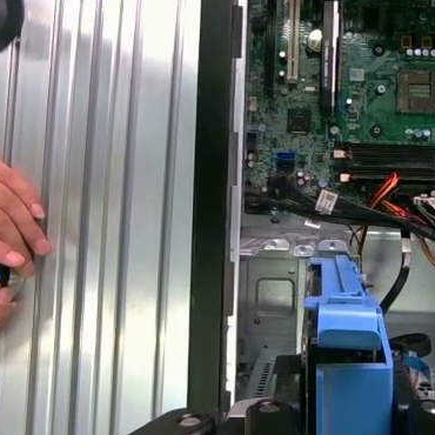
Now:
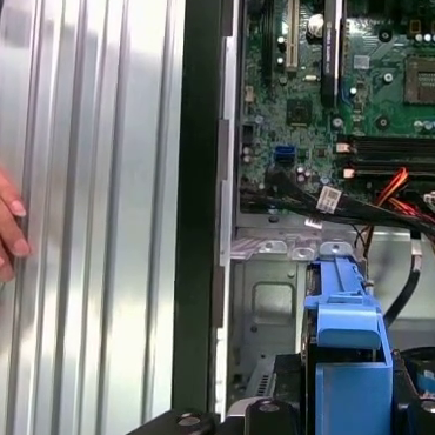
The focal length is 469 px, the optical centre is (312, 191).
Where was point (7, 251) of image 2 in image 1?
[29, 248]
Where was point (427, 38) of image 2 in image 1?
[417, 52]
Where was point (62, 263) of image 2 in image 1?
[79, 261]
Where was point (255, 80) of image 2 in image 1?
[258, 91]
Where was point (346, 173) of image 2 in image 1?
[342, 177]
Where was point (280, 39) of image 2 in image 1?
[281, 53]
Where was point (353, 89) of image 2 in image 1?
[348, 100]
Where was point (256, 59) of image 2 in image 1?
[259, 72]
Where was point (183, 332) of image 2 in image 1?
[198, 319]
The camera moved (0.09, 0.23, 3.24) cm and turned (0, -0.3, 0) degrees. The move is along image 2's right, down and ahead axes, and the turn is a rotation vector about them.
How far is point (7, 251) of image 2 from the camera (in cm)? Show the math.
Same point in image 1: (29, 248)
Lens distortion: too large to triangulate
Estimated depth ≈ 40.2 cm
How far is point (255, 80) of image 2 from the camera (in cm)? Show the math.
Same point in image 1: (258, 91)
Lens distortion: small
With the camera's turn undone = (258, 91) rotated by (0, 0.3, 0) degrees = (260, 91)
Shift in y = 91 - 80 = 11 px
Pixels from centre = 91 - 191 = -100 px
Depth = (focal length × move down - pixels from centre × move ahead) / shift = (469 × 0.23 - (-100) × 3.24) / 11 = (107.87 - (-324)) / 11 = 431.87 / 11 = 39.3 cm
